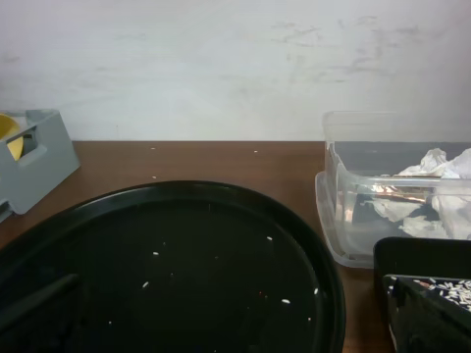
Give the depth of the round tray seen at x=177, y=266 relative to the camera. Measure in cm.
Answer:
33.8
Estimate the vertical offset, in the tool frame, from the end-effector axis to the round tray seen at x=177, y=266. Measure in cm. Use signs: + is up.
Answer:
-15.7
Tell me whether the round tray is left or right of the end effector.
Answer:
left
